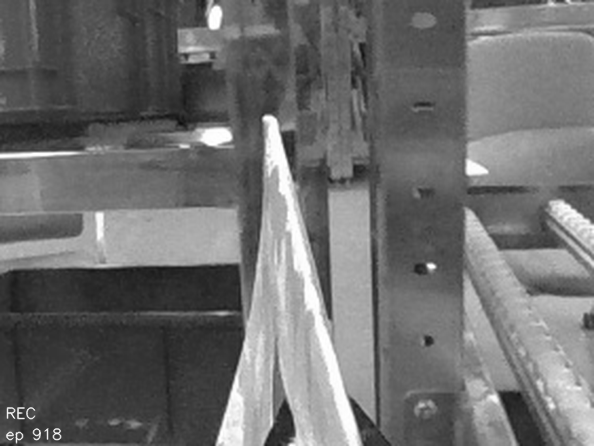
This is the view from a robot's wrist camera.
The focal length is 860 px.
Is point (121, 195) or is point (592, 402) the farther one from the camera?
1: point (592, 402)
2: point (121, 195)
1
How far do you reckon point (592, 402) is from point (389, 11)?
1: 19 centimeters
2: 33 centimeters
2
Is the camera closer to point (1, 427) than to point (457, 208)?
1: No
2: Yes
1
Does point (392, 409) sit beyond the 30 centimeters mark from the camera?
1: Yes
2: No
1
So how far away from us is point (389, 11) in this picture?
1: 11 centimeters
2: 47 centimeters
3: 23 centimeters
2
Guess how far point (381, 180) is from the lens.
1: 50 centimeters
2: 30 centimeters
1
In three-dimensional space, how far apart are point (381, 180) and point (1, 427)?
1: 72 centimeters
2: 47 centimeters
1
